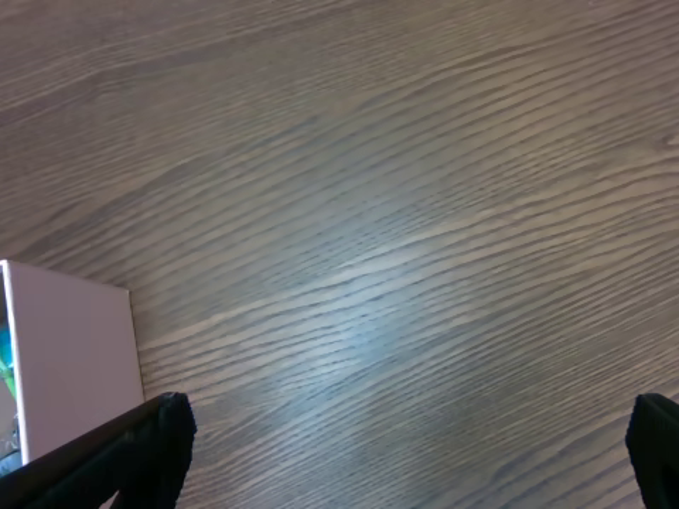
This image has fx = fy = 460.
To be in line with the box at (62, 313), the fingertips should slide 0.19 m to the left.
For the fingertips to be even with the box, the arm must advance 0.15 m.
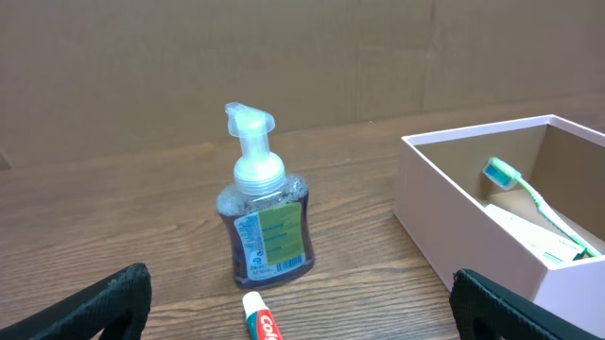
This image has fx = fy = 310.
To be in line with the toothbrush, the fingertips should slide 0.23 m to the right.
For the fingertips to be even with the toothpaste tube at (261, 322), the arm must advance 0.10 m.
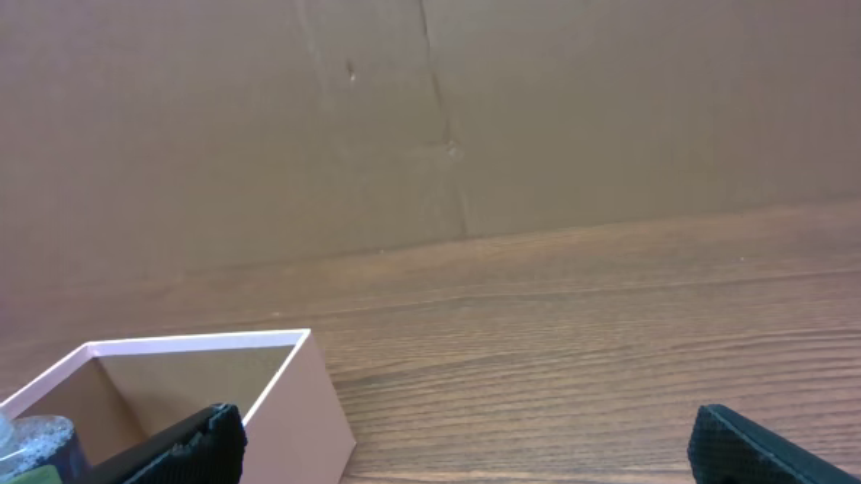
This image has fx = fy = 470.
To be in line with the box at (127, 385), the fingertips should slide 0.25 m to the left.
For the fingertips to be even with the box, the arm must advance 0.21 m.
